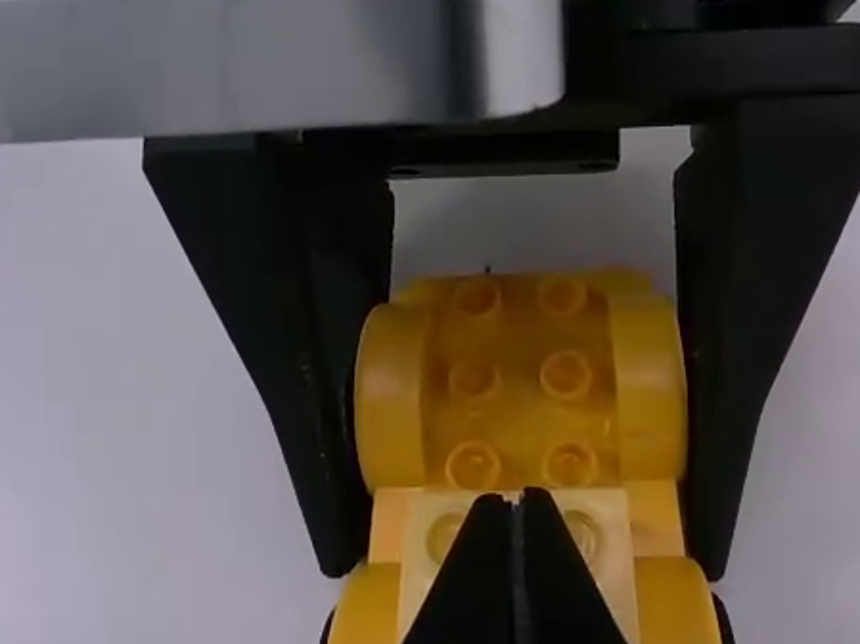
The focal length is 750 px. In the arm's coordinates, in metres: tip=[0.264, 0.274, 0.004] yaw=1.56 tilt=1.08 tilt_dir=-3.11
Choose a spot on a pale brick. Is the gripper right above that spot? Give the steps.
Pale brick: pixel (608, 543)
Where the gripper would land: (532, 604)
Offset right in the picture ≈ 0.012 m
Offset up in the picture ≈ 0.000 m
Picture right, in the arm's axes = (cos(yaw), sin(yaw)) = (cos(1.56), sin(1.56)) = (0.011, 1.000)
Picture up, in the arm's axes = (-sin(yaw), cos(yaw)) = (-1.000, 0.011)
Move = offset right × picture right + offset up × picture up = 0.012 × (0.011, 1.000) + 0.000 × (-1.000, 0.011) = (0.000, 0.012) m
Goal = tip + move = (0.264, 0.274) + (0.000, 0.012) = (0.264, 0.286) m
Length of the move = √(0.000² + 0.012²) = 0.012 m
Lined up (within 0.02 m)? 0.012 < 0.02, so yes
